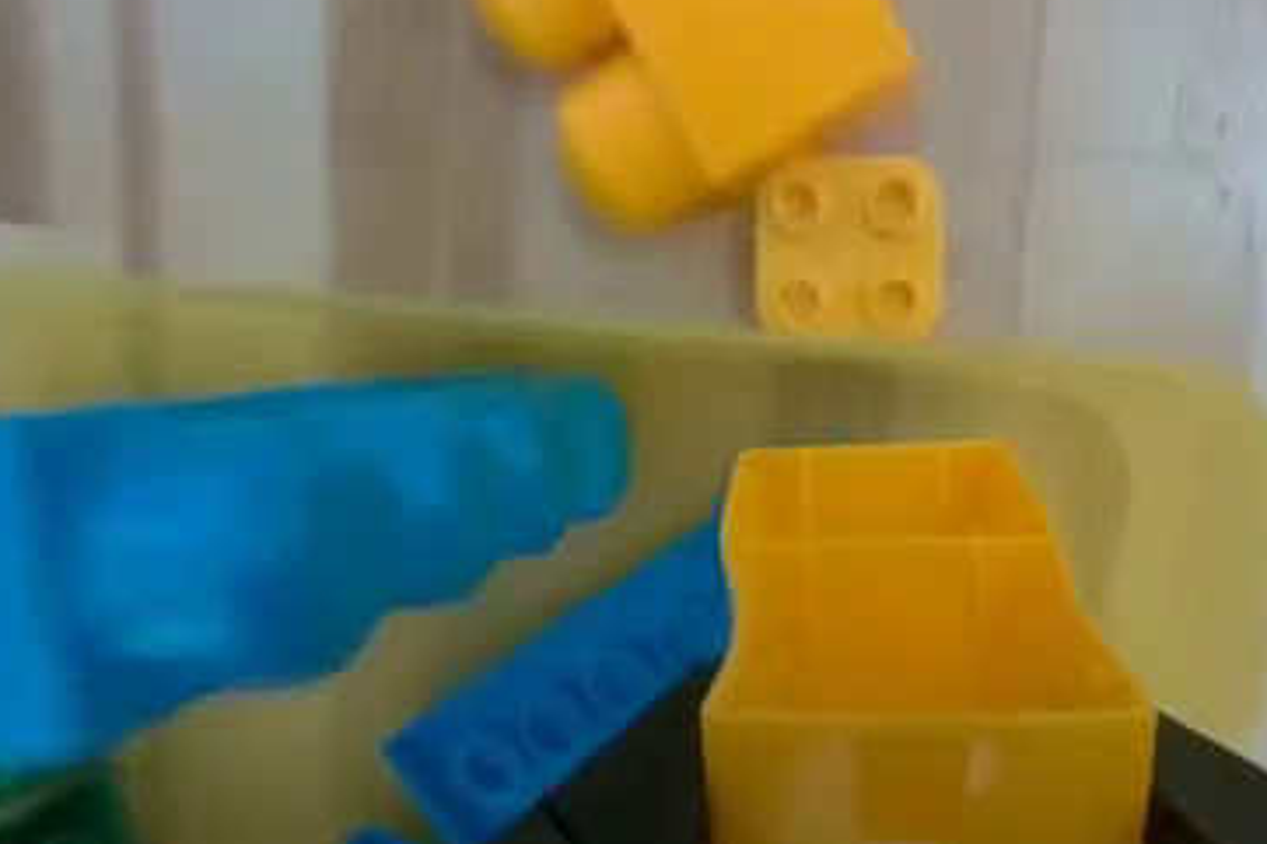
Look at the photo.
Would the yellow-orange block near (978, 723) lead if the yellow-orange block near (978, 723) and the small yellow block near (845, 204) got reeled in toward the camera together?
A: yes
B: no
A: yes
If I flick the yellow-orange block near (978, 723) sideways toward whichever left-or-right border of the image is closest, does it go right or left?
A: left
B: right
B: right
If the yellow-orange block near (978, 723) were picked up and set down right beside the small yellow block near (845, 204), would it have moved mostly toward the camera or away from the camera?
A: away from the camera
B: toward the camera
A: away from the camera
